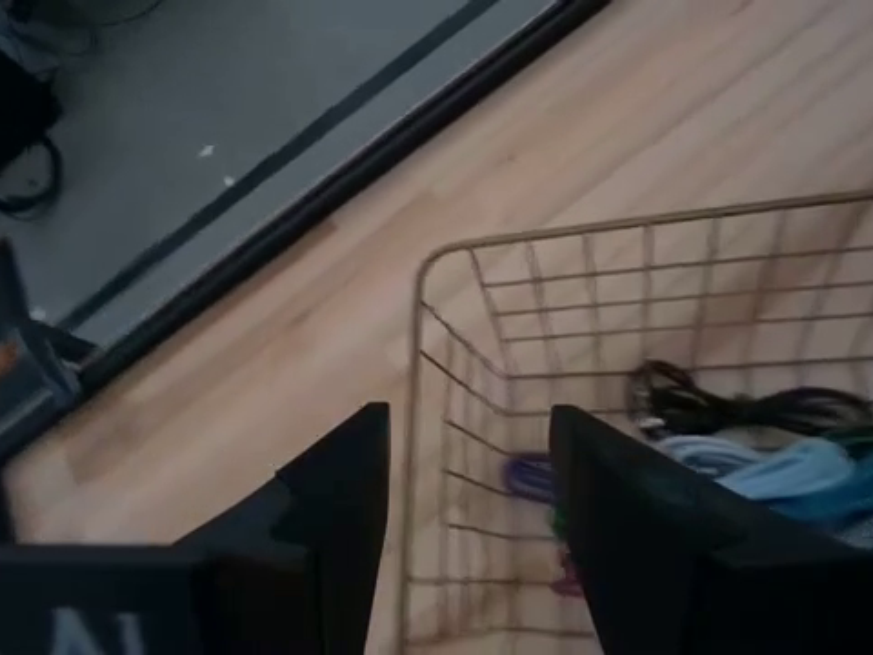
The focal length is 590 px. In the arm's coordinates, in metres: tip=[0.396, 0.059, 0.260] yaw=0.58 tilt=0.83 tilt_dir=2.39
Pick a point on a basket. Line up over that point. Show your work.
Basket: pixel (822, 290)
Going straight down, the gripper lands at: (561, 561)
Error right in the image ~ 0.173 m
Error up in the image ~ 0.149 m
Image right, in the arm's axes = (cos(yaw), sin(yaw)) = (cos(0.58), sin(0.58)) = (0.836, 0.548)
Image up, in the arm's axes = (-sin(yaw), cos(yaw)) = (-0.548, 0.836)
Move = error right * image right + error up * image up = 0.173 * (0.836, 0.548) + 0.149 * (-0.548, 0.836) = (0.063, 0.219) m
Target = tip + move = (0.396, 0.059) + (0.063, 0.219) = (0.459, 0.278) m
Length of the move = sqrt(0.063**2 + 0.219**2) = 0.228 m
Lined up already (within 0.02 m)? 0.228 >= 0.02, so no
